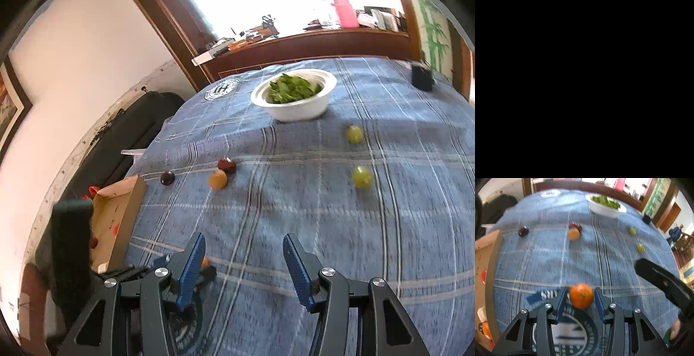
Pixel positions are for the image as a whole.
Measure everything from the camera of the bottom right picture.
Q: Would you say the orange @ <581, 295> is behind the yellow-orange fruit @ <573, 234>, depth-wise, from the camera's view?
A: no
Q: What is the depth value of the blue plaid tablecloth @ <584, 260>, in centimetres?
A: 15.5 cm
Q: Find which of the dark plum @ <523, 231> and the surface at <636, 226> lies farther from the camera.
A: the surface at <636, 226>
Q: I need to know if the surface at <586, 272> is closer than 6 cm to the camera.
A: no
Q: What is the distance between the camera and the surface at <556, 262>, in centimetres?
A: 14.7 cm
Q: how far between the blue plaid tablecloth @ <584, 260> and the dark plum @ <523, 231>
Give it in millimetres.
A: 165 mm
